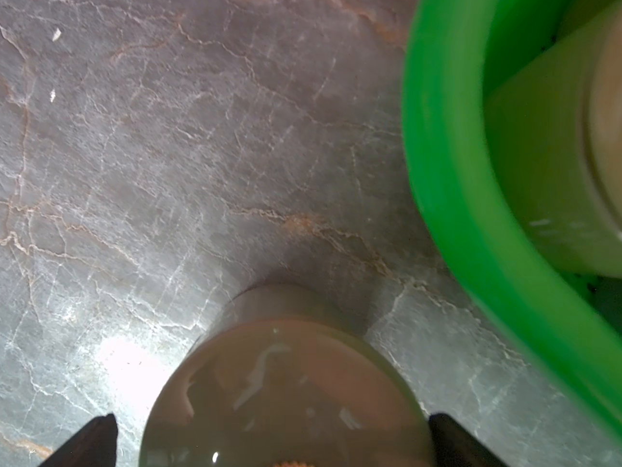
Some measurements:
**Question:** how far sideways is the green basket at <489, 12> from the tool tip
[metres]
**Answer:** right: 0.048 metres

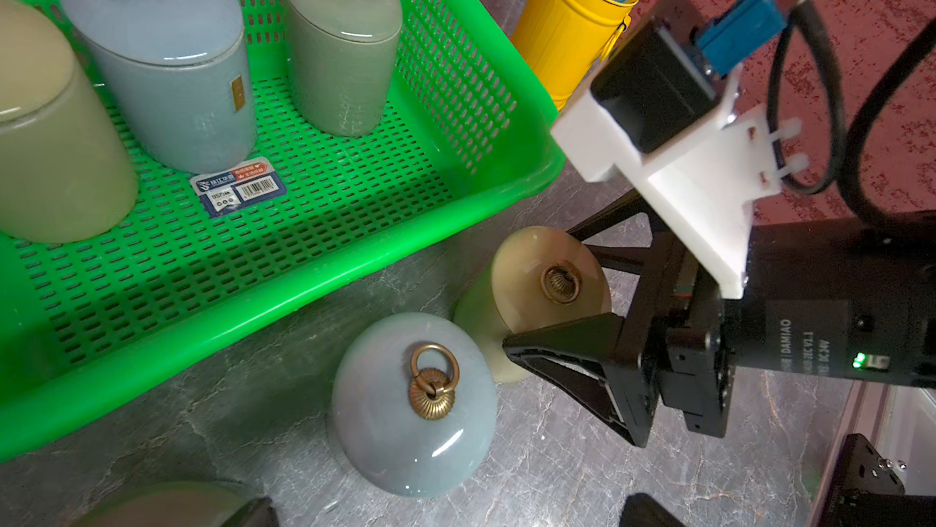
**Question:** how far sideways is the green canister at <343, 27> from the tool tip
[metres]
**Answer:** left: 0.067 metres

